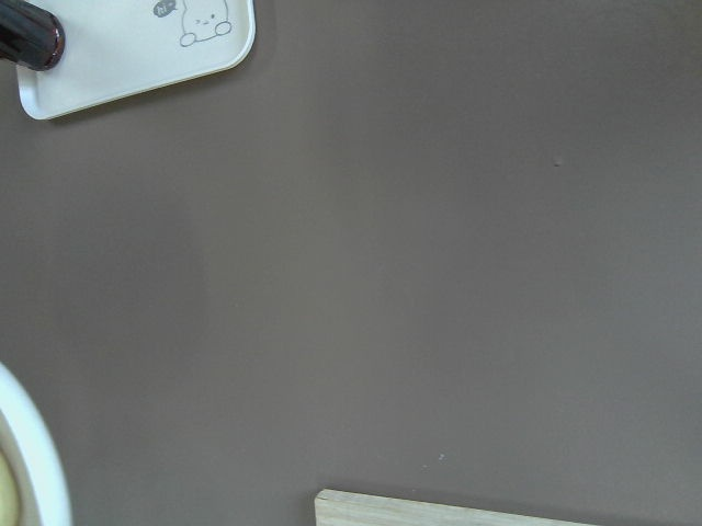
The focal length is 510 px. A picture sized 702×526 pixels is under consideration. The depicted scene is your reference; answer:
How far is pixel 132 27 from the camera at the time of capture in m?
0.51

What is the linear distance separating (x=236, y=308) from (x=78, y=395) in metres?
0.23

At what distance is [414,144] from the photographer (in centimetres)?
41.0

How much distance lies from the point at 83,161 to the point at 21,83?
11.9cm

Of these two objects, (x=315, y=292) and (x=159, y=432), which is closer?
(x=315, y=292)

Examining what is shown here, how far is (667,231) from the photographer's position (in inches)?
13.70

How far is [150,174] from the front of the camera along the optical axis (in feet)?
1.67

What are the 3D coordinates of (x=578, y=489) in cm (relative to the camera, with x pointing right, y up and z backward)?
(16.8, -17.0, -37.6)

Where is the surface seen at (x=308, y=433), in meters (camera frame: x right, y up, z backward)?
(-0.039, -0.155, -0.457)

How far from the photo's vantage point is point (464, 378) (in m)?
0.40

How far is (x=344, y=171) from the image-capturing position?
0.43 metres

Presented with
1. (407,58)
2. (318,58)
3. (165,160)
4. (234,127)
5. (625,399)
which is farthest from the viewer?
(165,160)

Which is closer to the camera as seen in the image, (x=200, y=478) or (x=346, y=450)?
(x=346, y=450)

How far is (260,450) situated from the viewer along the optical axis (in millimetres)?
476

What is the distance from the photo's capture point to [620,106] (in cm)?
35.5

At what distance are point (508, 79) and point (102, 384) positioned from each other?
50.0 cm

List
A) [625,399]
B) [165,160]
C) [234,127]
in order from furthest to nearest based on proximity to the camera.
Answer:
[165,160], [234,127], [625,399]

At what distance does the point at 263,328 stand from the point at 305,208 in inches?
4.64

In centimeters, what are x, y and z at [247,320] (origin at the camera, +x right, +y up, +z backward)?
(-9.9, -5.6, -47.6)

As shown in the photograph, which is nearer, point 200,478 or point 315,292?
point 315,292

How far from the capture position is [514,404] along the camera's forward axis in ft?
1.28

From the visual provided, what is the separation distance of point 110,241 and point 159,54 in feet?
0.65

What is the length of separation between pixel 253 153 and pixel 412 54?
16.5cm
